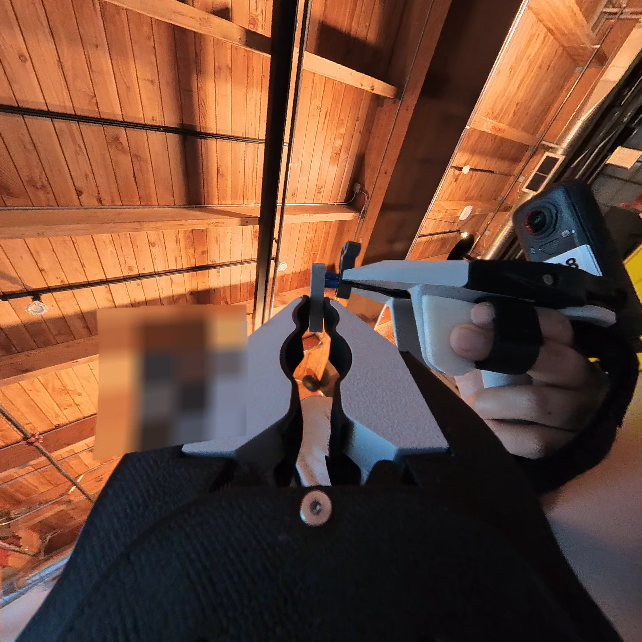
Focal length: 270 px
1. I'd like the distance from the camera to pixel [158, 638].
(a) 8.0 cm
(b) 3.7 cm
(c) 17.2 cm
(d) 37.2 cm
(b) 3.7 cm
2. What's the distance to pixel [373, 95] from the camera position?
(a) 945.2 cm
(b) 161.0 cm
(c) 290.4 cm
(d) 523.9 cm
(c) 290.4 cm
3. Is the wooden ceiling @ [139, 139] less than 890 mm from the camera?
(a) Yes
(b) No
(b) No
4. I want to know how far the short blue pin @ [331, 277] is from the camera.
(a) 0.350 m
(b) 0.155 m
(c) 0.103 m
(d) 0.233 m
(b) 0.155 m
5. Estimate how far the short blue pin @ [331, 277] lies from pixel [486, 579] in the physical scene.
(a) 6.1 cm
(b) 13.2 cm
(b) 13.2 cm
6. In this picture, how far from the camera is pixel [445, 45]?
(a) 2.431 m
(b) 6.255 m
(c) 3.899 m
(a) 2.431 m
